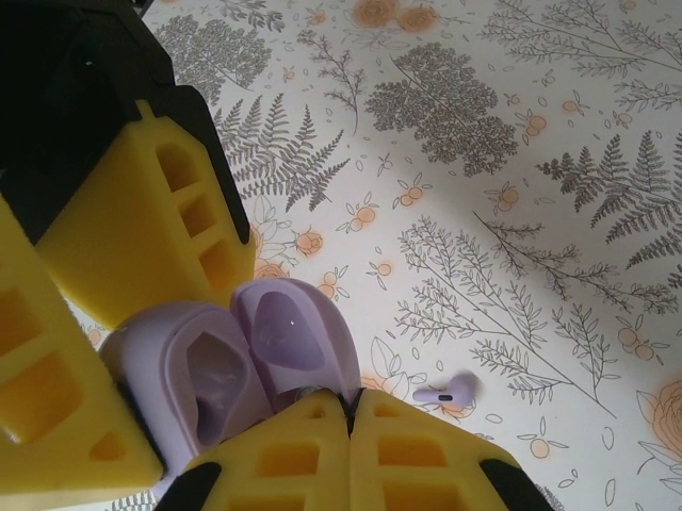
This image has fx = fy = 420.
Query: Of the spot at pixel (x=571, y=62) and the spot at pixel (x=521, y=429), is the latter farther from the camera? Return a boolean.
Result: false
Query: So how far away from us is the spot at pixel (x=540, y=341) in this picture? Answer in centimeters.
Result: 24 cm
Query: Which would the camera see as farther away: the spot at pixel (x=325, y=278) or the spot at pixel (x=437, y=445)?
Result: the spot at pixel (x=325, y=278)
Query: Find the distance between the spot at pixel (x=663, y=99) and the camera. Answer in centimeters.
Result: 27 cm
Query: distance from camera to the spot at pixel (x=431, y=200)? Answer in centimeters.
Result: 28 cm
Query: How long would a straight line from the spot at pixel (x=431, y=200) to the spot at pixel (x=325, y=278) be? Answer in centimeters.
Result: 9 cm
Query: How far from the spot at pixel (x=571, y=62) is the spot at pixel (x=540, y=341)? Answer in centimeters.
Result: 20 cm
